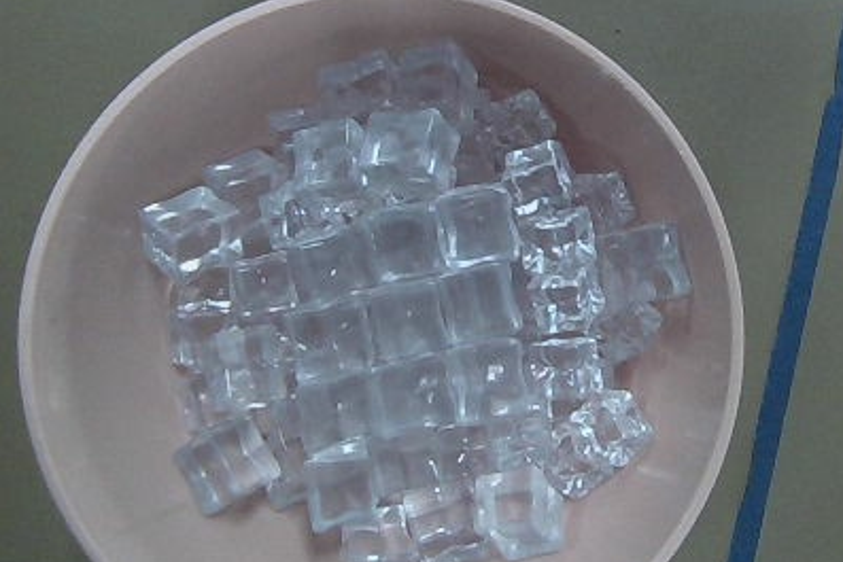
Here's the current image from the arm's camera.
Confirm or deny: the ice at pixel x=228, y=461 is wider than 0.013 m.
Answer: yes
